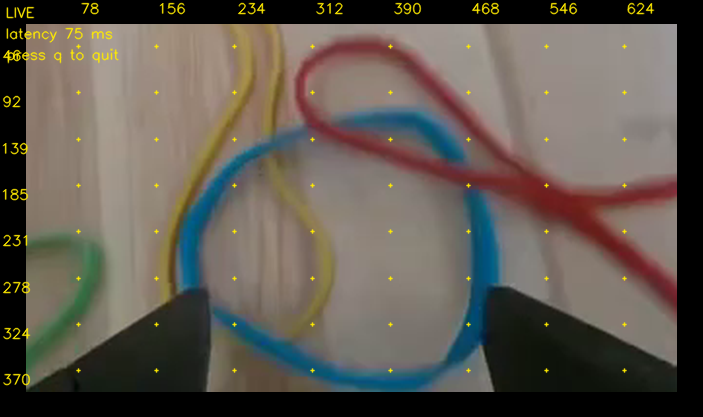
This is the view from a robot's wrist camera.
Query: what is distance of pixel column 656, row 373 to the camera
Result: 7.7 cm.
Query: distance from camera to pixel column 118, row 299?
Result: 12.6 cm.
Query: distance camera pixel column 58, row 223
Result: 13.1 cm.
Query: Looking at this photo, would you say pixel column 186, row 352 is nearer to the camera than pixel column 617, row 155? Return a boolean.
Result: True
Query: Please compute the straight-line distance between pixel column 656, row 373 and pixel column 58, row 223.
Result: 11.4 cm.
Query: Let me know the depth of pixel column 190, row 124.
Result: 13.6 cm.
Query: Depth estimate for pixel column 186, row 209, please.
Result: 13.1 cm.
